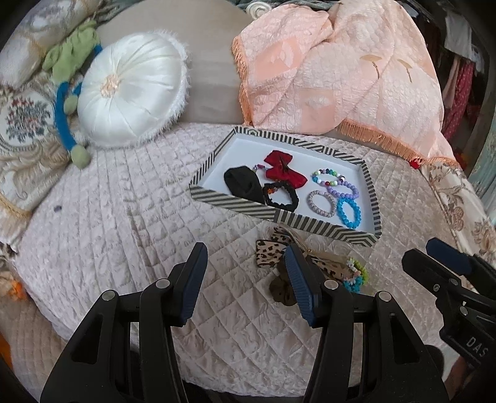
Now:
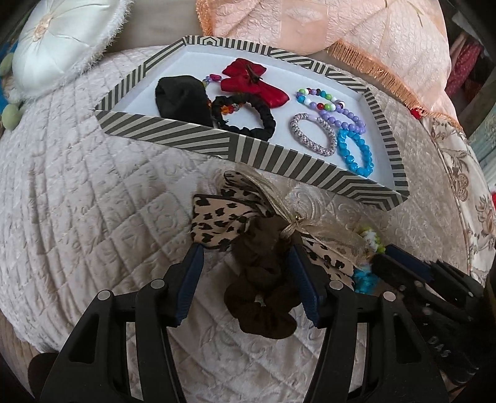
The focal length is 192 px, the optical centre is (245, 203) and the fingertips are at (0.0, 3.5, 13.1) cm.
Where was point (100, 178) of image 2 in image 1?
[196, 227]
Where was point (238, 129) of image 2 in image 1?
[278, 205]
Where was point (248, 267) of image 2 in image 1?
[285, 272]
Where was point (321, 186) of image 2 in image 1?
[324, 235]
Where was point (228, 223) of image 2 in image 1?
[274, 254]
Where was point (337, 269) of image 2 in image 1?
[331, 276]
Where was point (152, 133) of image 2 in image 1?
[228, 204]
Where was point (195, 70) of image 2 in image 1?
[245, 157]
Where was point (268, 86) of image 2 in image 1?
[294, 173]
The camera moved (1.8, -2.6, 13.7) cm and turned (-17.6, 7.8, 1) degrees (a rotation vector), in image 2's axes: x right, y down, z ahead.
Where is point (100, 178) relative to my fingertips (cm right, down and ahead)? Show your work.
In image 1: (196, 227)
Lens distortion: too large to triangulate
Depth by eye ≈ 13.9 cm
Right of the camera ≈ -13.4 cm
Down from the camera ≈ -2.3 cm
Offset = (right, down, depth) − fingertips = (-13.4, -2.3, 13.9) − (0.0, 3.5, 13.1) = (-13.4, -5.8, 0.8) cm
Between the fingers? no
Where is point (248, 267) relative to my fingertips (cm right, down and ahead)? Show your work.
In image 1: (285, 272)
Lens distortion: too large to triangulate
Depth by eye ≈ 11.4 cm
Right of the camera ≈ 0.2 cm
Down from the camera ≈ 4.0 cm
Offset = (right, down, depth) − fingertips = (0.2, 4.0, 11.4) − (0.0, 3.5, 13.1) = (0.2, 0.5, -1.7) cm
Between the fingers? yes
